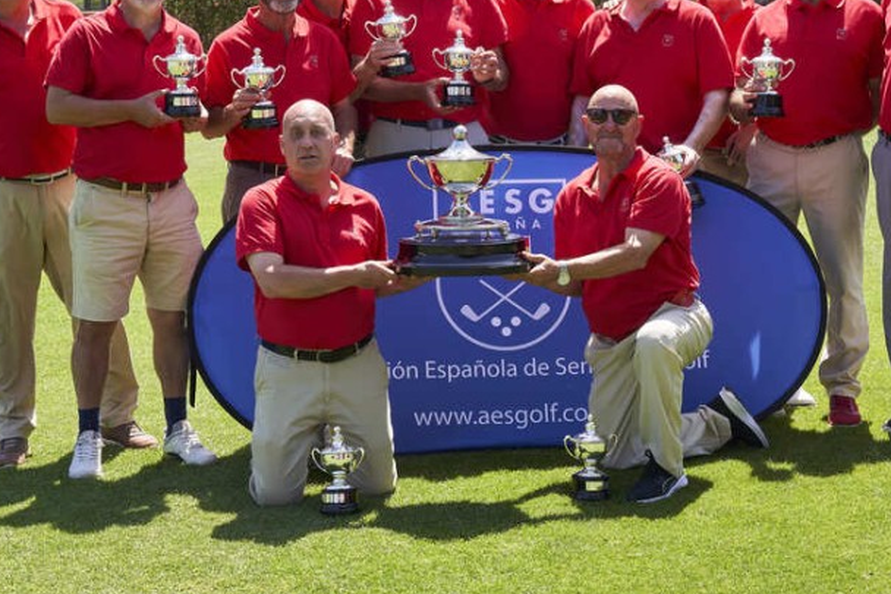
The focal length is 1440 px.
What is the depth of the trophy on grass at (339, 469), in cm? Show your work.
Opposite edges: (337, 426), (328, 515)
Real span ≈ 34.0 cm
Span in pixels = sqrt((337 - 328)^2 + (515 - 426)^2) = 89 px
Depth = focal length * real span / span in pixels = 1440 * 34.0 / 89 = 550.1 cm
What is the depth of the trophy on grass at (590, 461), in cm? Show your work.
Opposite edges: (588, 414), (603, 499)
Real span ≈ 33.3 cm
Span in pixels = sqrt((603 - 588)^2 + (499 - 414)^2) = 86 px
Depth = focal length * real span / span in pixels = 1440 * 33.3 / 86 = 557.6 cm
